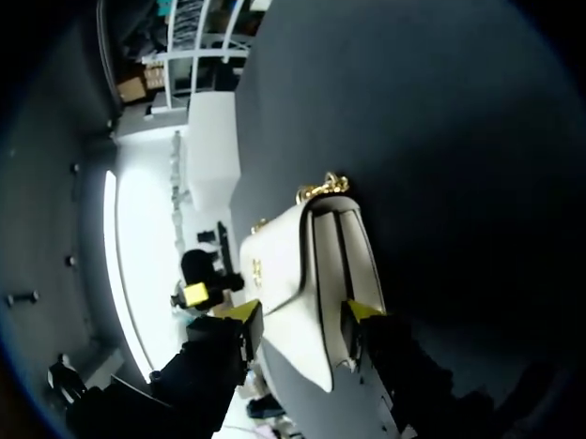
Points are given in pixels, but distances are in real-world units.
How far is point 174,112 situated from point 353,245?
3.692 meters

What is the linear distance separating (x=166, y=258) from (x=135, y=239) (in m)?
0.601

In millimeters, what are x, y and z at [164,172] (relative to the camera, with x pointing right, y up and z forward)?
(-1847, 695, 2390)

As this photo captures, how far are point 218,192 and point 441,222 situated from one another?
0.623 metres

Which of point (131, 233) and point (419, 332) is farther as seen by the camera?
point (131, 233)

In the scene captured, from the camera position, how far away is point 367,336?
6.5cm

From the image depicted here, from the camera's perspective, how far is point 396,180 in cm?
10.4

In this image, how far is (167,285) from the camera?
2023 mm

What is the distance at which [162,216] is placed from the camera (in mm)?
2235

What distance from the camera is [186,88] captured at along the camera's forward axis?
8.590 feet

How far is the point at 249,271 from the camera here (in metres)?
0.220

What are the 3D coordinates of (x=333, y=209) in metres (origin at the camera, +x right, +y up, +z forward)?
(0.027, 0.006, 0.128)

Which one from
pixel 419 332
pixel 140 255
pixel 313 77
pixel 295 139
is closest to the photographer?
pixel 419 332

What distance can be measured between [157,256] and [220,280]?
2.399 m

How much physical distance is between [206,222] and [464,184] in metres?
2.325

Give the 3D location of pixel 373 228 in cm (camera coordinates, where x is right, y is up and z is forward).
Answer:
(5.4, -0.6, 12.7)

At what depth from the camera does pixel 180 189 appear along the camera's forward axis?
198.8 cm

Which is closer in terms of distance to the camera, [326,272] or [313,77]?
[326,272]

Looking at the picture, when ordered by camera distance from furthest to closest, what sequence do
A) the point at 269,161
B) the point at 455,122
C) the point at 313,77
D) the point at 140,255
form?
the point at 140,255 → the point at 269,161 → the point at 313,77 → the point at 455,122

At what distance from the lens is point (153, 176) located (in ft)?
7.642

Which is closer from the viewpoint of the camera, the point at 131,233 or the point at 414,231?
the point at 414,231

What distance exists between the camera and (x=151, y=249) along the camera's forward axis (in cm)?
209.4

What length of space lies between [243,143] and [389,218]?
422 millimetres
